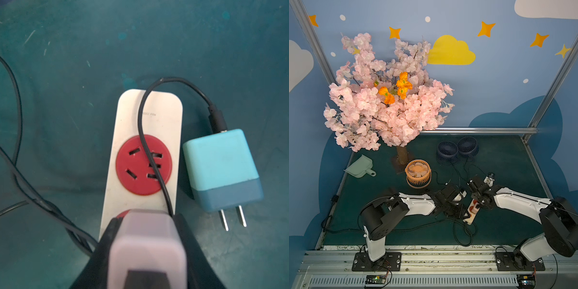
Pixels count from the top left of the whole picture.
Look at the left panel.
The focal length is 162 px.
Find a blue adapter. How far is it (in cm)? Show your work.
Pixel: (222, 170)
Edges: (192, 189), (258, 173)
Size in pixels = √((258 - 192)² + (189 - 173)²) = 68 px
True size ≈ 4.4 cm
Depth = focal length × true size / size in pixels = 162 × 4.4 / 68 = 10.5 cm
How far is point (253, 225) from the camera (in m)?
0.127
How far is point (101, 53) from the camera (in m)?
0.153
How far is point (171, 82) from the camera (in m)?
0.146
